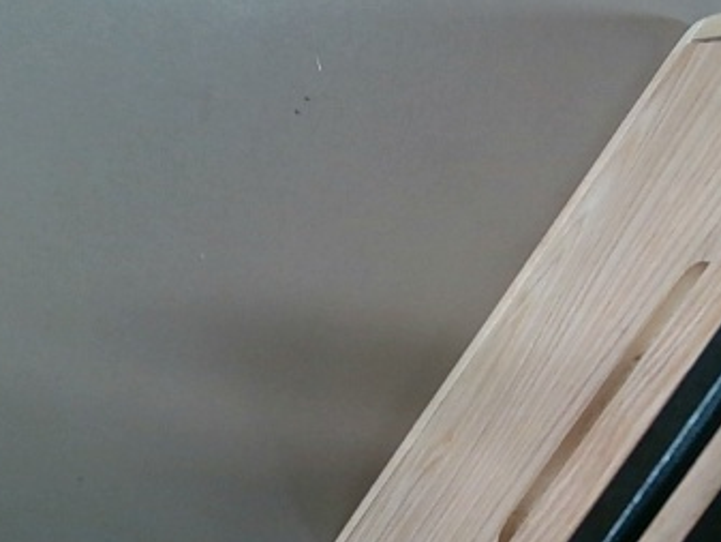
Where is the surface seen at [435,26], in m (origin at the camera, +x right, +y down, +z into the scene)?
(0.036, -0.112, 0.388)

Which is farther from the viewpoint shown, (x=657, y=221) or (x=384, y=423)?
(x=384, y=423)

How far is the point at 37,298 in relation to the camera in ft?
1.311

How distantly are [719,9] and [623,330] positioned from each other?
0.677 feet

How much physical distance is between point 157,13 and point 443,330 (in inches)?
7.74

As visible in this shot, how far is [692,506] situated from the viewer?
19.0 cm

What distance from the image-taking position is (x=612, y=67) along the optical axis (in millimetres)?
398

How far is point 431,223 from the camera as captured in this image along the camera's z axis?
0.408 metres

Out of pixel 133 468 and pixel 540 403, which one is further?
pixel 133 468

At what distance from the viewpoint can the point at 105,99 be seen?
1.259 ft

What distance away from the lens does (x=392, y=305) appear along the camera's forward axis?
41.5 cm

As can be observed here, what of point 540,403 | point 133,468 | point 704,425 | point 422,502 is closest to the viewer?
point 704,425

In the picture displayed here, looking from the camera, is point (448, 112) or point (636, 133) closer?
point (636, 133)

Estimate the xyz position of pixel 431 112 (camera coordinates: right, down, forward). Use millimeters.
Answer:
(34, -75, 396)

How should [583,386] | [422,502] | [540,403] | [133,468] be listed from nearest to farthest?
[583,386] → [540,403] → [422,502] → [133,468]

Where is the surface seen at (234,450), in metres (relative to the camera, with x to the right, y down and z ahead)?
(-0.063, 0.091, 0.424)

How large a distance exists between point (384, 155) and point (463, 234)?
0.180 feet

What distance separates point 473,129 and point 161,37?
146 millimetres

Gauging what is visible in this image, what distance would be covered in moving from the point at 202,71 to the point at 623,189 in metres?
0.194

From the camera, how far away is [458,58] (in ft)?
1.287

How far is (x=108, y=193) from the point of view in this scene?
39.2 centimetres

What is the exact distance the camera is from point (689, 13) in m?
0.396

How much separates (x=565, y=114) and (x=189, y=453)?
25.1 cm
